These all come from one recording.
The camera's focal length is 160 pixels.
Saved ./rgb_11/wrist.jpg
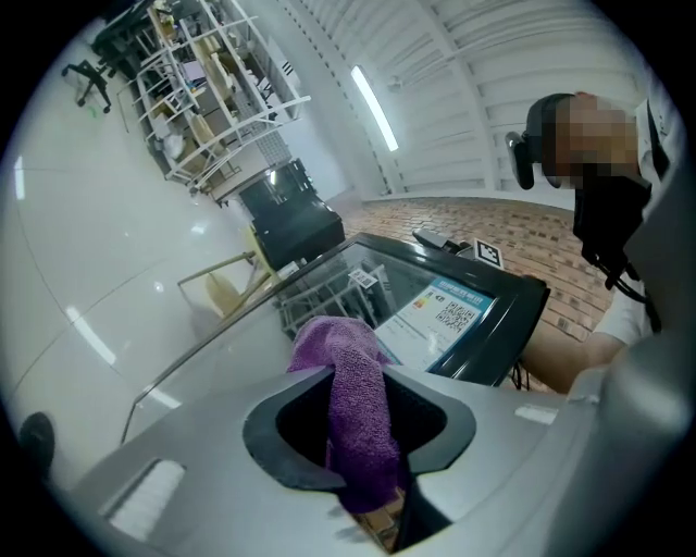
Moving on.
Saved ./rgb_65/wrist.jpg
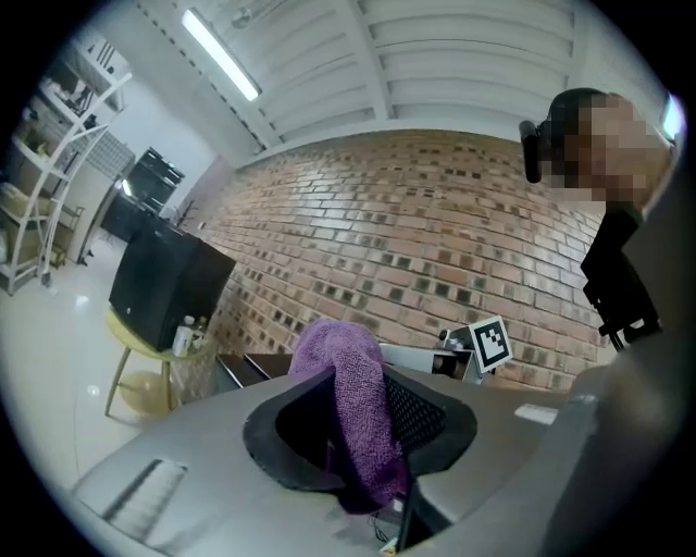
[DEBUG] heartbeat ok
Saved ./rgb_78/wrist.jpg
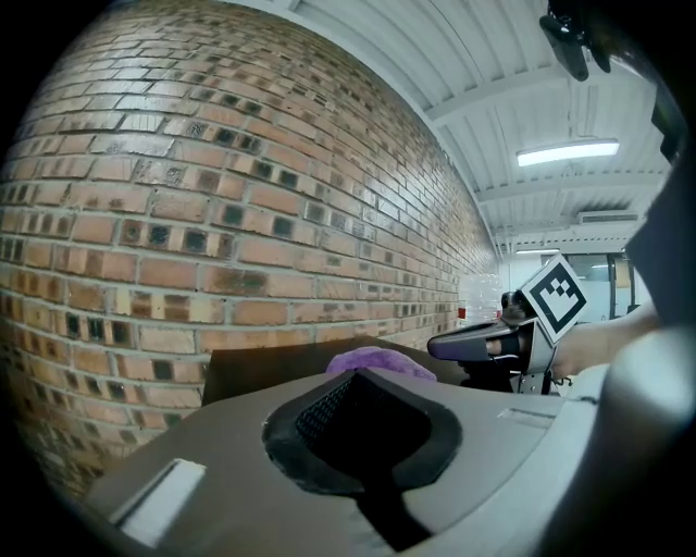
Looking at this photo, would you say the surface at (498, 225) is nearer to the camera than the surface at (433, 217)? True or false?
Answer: false
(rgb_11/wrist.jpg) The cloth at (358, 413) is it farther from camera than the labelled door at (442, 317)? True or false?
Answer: false
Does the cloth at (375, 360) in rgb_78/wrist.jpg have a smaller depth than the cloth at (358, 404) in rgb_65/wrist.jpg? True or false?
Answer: false
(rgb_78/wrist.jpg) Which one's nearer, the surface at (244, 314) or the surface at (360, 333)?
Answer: surface at (244, 314)
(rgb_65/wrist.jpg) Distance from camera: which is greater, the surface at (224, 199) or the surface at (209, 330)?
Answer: surface at (224, 199)
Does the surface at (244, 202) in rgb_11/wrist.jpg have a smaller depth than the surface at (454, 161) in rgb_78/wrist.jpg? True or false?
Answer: false
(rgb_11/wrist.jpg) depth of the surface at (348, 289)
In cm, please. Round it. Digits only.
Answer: 25
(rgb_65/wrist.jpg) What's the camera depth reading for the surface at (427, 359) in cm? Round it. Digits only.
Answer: 18
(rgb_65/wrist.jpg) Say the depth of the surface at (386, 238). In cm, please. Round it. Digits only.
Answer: 64
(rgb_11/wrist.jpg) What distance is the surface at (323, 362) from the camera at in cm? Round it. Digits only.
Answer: 10
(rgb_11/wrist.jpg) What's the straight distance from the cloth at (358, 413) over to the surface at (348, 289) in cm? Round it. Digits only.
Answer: 18
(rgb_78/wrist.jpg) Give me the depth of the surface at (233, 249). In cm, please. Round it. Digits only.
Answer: 27
